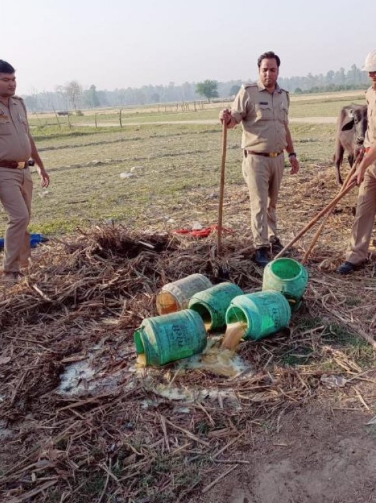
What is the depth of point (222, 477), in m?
2.352
